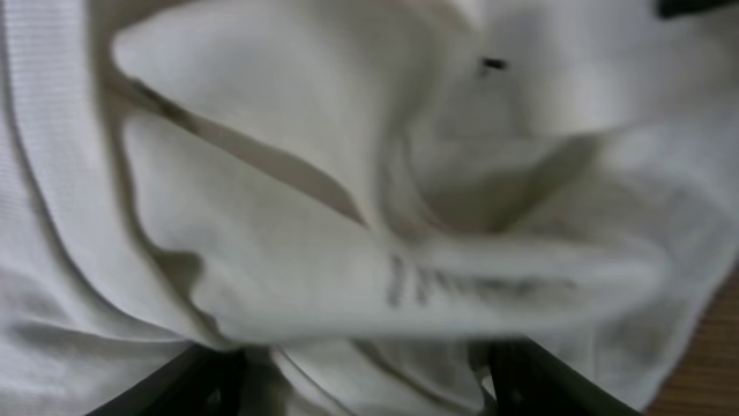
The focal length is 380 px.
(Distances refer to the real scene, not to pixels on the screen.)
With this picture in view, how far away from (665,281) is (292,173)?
0.087 m

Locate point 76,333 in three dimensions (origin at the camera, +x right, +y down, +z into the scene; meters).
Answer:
(-0.067, 0.028, 0.084)

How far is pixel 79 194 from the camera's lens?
0.072 m

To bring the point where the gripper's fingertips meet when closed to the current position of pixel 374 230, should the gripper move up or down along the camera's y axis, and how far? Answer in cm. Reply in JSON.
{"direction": "up", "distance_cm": 3.0}

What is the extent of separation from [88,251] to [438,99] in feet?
0.251

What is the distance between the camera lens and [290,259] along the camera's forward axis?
0.246ft

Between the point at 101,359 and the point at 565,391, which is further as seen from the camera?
the point at 101,359

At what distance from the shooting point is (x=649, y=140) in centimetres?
7.6

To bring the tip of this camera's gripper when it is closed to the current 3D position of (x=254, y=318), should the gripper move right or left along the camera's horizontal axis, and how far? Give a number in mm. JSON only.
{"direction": "left", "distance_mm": 23}

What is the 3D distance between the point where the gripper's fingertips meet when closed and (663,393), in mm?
85

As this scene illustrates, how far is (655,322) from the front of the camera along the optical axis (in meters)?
0.092

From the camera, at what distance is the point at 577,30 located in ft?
0.239

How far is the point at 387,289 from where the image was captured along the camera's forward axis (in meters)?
0.076

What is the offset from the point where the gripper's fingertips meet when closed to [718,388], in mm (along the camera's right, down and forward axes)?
(94, 14, 4)

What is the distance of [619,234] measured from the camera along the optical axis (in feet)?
0.257

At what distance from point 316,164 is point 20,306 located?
0.072 metres

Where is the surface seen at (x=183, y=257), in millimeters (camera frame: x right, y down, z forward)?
(-38, 10, 77)

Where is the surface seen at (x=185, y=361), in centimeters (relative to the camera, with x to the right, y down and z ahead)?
(-3.6, 2.9, 7.2)

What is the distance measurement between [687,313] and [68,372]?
0.148 m

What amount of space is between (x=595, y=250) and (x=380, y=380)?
0.183 ft

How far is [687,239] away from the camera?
0.083m

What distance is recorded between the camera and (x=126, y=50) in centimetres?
6.9
